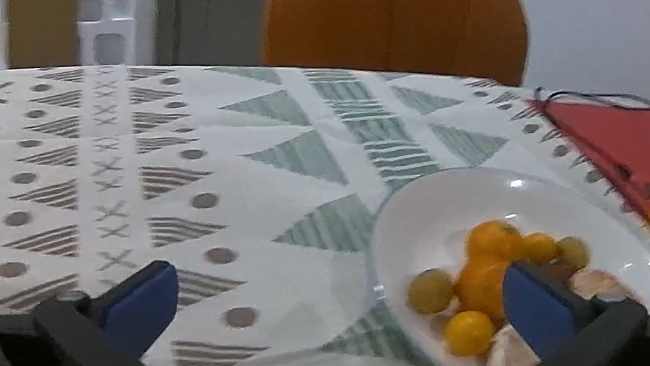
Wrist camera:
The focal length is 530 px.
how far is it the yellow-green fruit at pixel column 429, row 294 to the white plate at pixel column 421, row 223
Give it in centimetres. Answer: 6
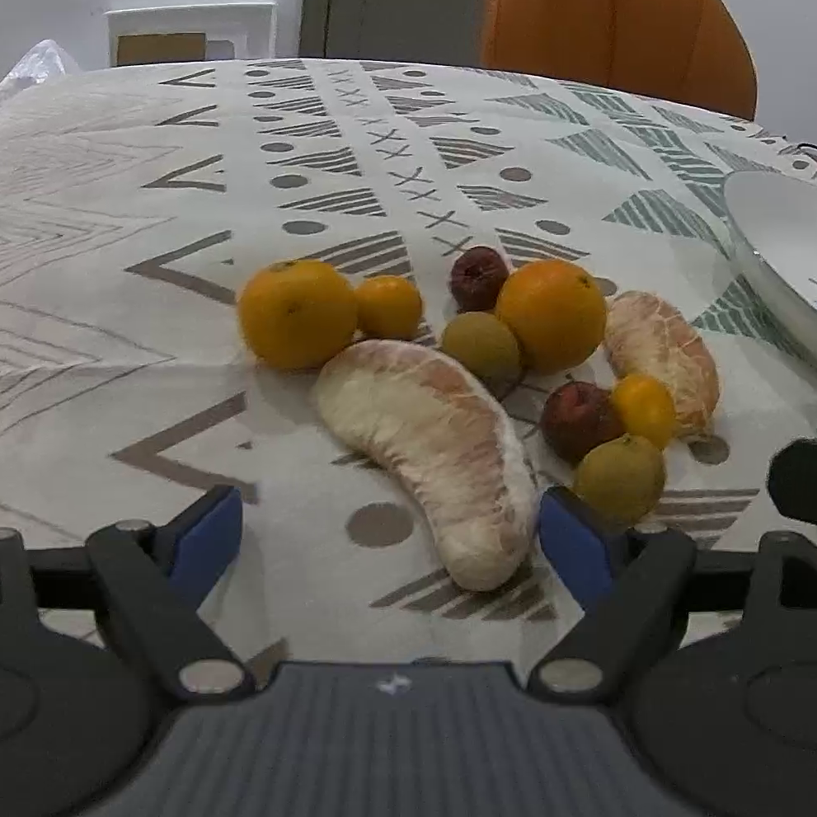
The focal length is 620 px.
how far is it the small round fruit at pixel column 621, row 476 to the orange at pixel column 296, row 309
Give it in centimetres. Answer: 11
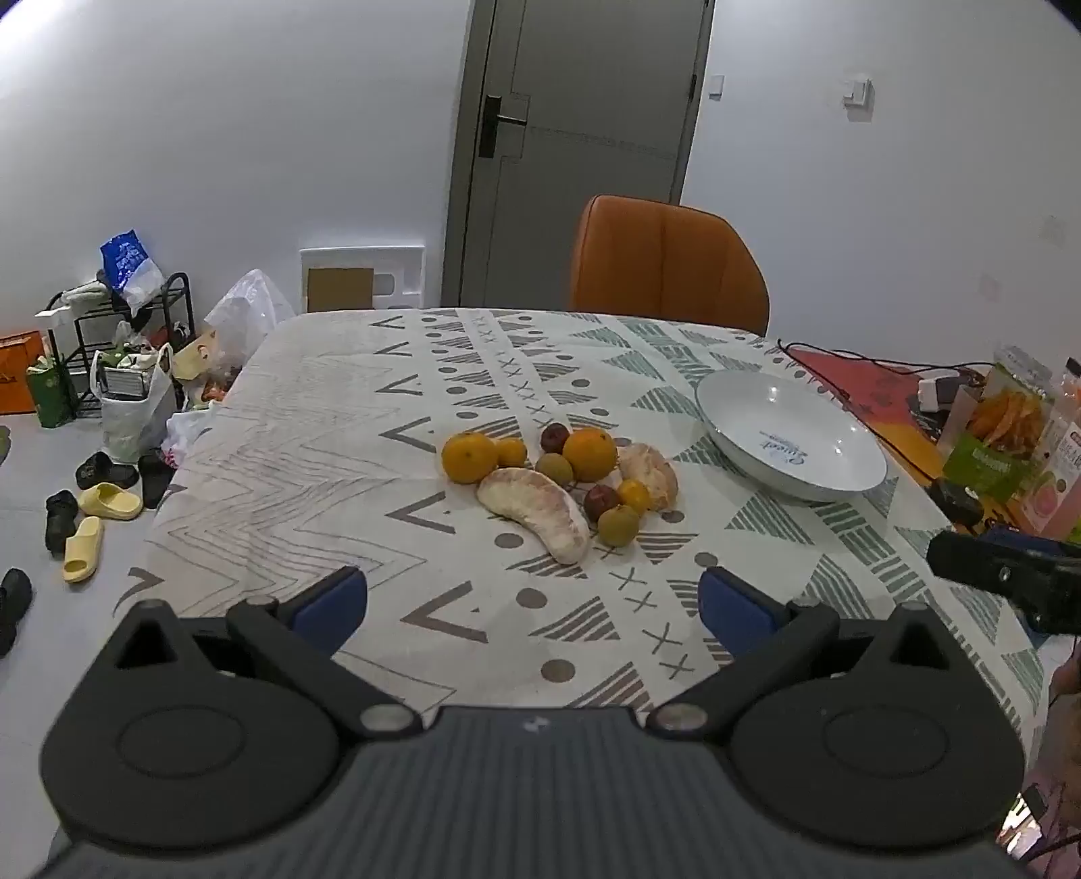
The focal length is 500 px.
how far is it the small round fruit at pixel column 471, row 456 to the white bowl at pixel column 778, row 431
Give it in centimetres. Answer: 32
